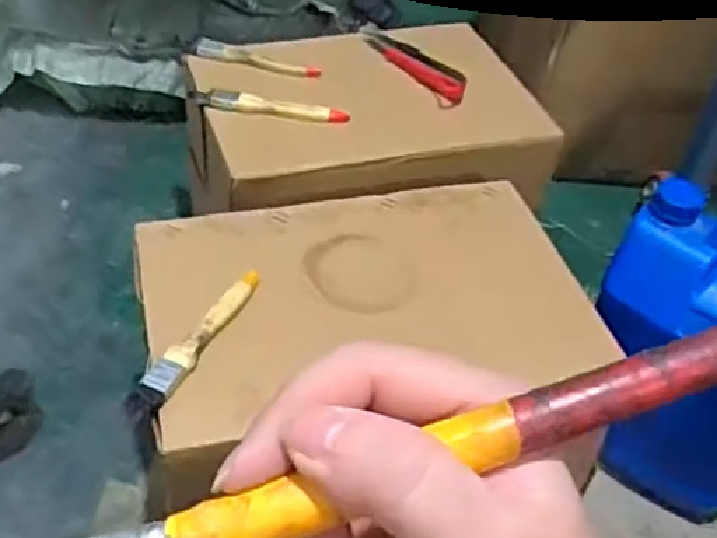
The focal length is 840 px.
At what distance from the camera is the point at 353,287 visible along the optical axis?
2.229 feet

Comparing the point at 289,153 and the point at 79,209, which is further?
the point at 79,209

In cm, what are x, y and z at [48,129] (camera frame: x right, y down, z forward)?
(-45.3, -20.4, 119.9)

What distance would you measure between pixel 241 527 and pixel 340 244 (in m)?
0.530

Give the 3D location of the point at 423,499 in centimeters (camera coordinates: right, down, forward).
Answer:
(1.3, 4.8, 17.4)

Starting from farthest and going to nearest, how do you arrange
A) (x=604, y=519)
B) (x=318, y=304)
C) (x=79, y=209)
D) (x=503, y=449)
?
(x=79, y=209) → (x=604, y=519) → (x=318, y=304) → (x=503, y=449)

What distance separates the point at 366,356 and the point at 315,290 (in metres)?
0.471

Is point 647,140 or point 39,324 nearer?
point 39,324

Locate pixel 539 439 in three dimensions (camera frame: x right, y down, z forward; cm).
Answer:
(4.2, 3.9, 19.5)

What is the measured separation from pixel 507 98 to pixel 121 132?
1.955 ft

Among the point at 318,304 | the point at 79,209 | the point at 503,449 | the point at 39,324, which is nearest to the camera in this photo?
the point at 503,449

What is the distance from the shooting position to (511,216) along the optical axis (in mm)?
738

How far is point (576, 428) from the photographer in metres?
0.195

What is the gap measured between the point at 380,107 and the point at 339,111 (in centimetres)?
5.6

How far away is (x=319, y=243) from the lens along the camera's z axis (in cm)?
71.1

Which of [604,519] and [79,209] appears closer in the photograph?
[604,519]

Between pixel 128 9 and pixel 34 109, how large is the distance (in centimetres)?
21.8

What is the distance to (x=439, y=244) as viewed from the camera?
28.10 inches

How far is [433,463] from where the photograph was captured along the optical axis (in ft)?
0.584

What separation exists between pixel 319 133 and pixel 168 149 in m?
0.386

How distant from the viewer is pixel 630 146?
1123 millimetres

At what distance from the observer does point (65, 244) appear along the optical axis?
1.028m

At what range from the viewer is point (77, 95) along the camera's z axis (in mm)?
1222
